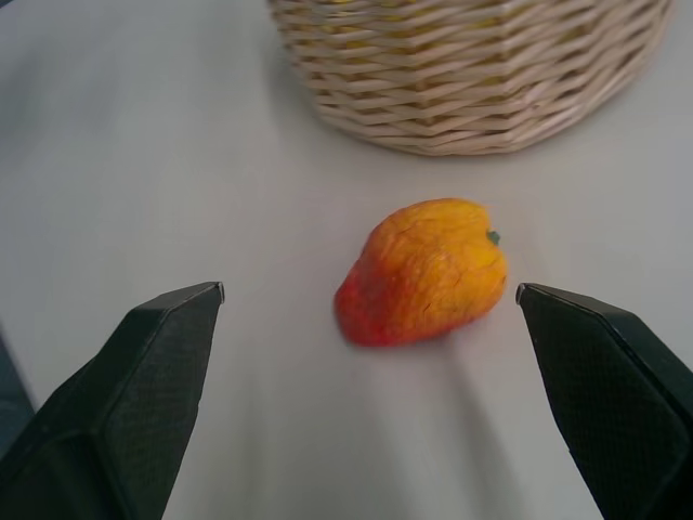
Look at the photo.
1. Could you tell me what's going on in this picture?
A red-and-yellow mango-like fruit lies on a pale surface between two dark gripper fingers, with a woven basket behind it.
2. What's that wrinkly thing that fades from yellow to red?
It looks like a mango, probably artificial.
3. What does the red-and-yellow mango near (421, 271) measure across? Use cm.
approx. 6.6 cm
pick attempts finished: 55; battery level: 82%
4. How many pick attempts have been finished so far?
55 pick attempts have been finished.
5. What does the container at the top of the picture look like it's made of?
Woven wicker
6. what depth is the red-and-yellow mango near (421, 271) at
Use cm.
approx. 14.6 cm
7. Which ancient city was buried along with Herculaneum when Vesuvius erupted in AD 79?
Pompeii was buried by that eruption.
